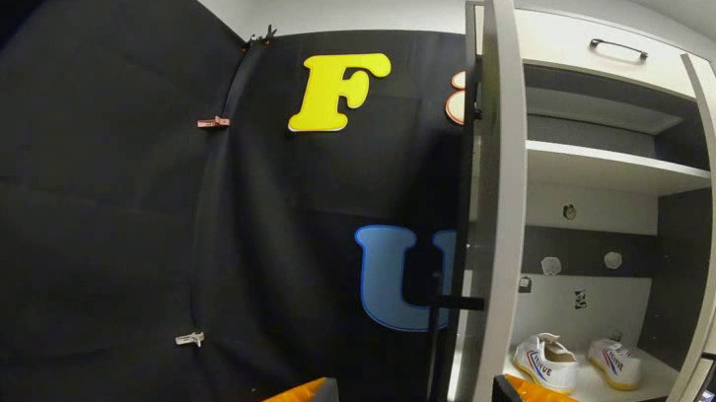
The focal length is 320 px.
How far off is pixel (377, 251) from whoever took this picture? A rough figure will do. Somewhere near 0.82 m.
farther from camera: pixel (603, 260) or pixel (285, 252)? Pixel (285, 252) is farther.
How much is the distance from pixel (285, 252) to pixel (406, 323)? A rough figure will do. ~0.41 m
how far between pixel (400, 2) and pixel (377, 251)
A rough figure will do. Close to 1.04 m.
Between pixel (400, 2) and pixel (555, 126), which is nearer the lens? Pixel (555, 126) is the nearer one.
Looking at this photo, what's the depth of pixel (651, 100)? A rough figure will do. I'd estimate 0.38 m.
